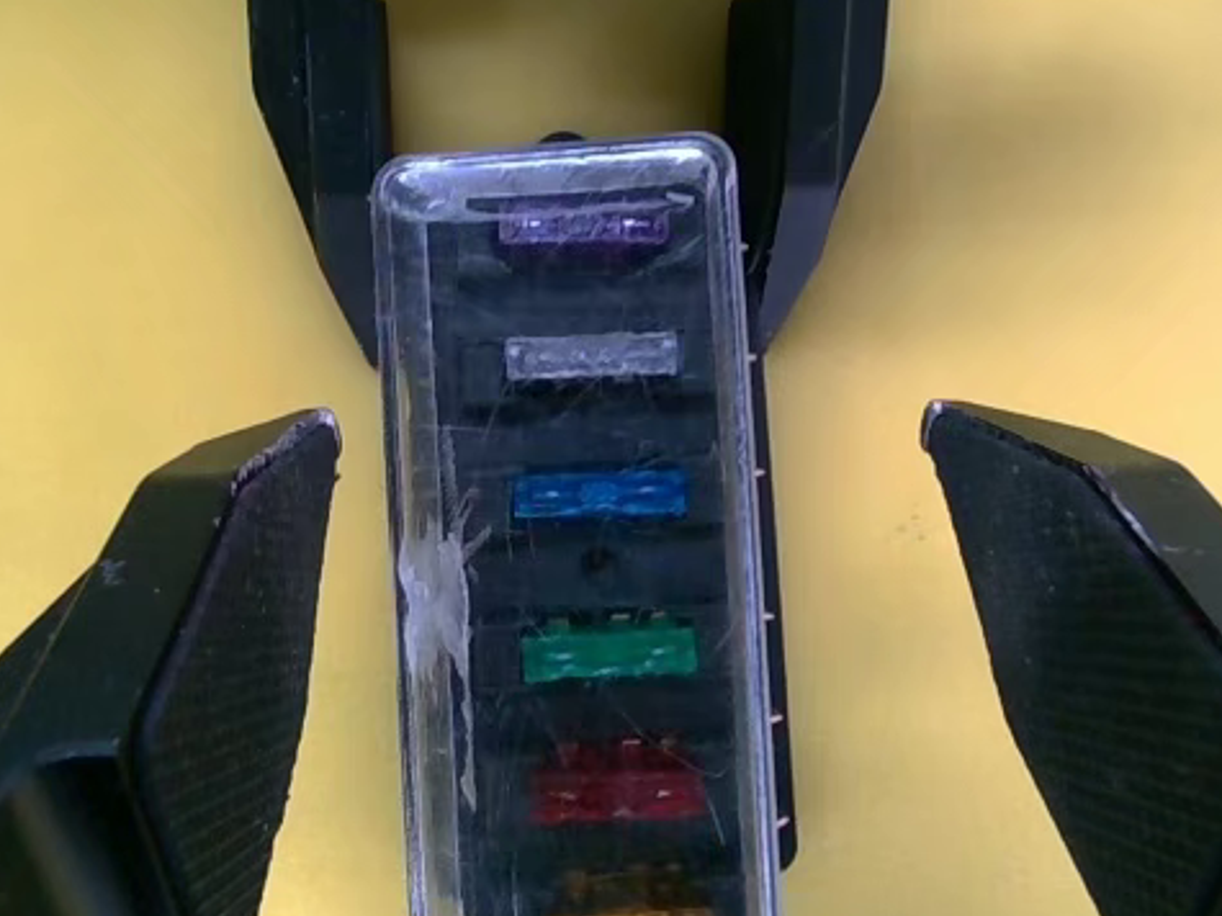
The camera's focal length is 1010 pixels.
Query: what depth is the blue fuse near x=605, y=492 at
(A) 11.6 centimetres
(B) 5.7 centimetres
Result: A
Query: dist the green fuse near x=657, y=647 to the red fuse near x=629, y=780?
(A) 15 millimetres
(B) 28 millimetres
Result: A
